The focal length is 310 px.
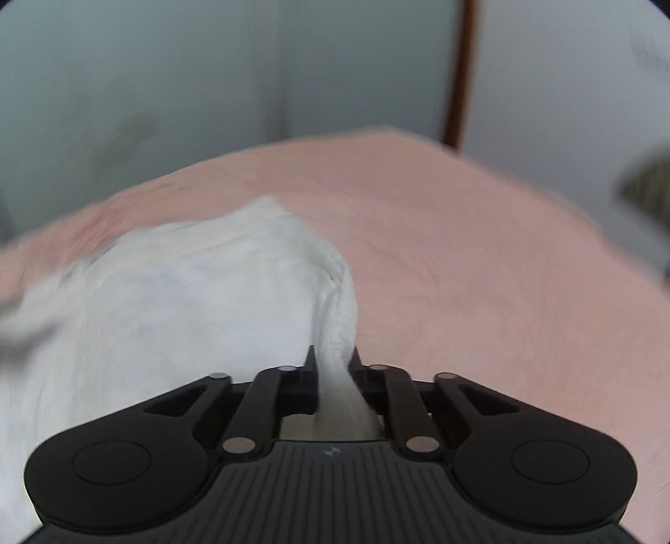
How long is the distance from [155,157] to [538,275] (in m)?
0.822

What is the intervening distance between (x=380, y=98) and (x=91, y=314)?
3.748 feet

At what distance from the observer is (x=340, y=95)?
0.890 m

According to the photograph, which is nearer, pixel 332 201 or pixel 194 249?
pixel 194 249

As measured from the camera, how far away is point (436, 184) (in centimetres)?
32.2

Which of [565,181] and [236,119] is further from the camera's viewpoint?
[565,181]

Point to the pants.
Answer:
(189, 301)

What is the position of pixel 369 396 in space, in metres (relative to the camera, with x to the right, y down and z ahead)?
(0.011, 0.037, 0.099)

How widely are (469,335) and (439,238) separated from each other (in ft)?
0.324

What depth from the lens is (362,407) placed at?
9.8 centimetres

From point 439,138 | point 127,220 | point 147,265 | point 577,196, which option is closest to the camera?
point 147,265

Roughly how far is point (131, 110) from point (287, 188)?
0.594 meters

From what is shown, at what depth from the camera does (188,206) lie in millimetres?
258

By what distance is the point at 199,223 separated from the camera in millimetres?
235

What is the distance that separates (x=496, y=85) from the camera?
3.335 ft

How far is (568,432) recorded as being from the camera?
5.1 cm

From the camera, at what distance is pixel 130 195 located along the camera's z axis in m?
0.271

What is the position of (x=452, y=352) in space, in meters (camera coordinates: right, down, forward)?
(0.066, 0.038, 0.169)
